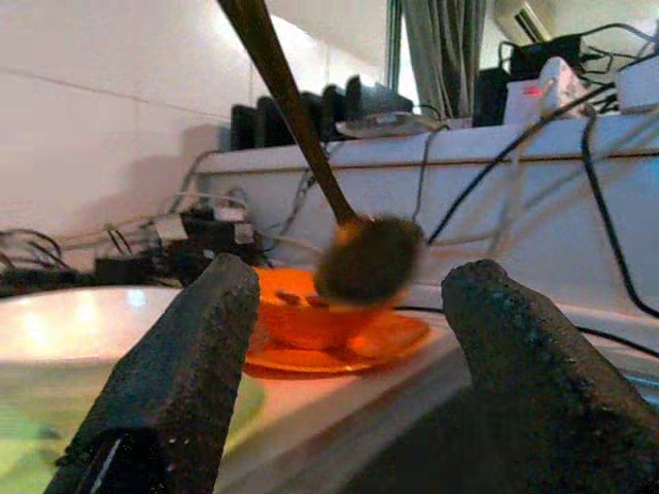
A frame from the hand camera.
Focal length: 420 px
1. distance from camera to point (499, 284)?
The camera is 0.086 m from point (499, 284).
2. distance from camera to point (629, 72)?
The camera is 0.379 m from point (629, 72).
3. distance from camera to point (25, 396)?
The camera is 0.203 m from point (25, 396).
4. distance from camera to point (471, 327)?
The camera is 0.091 m from point (471, 327).
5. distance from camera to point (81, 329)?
The camera is 0.308 m from point (81, 329).
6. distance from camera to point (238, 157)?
The camera is 0.796 m from point (238, 157).
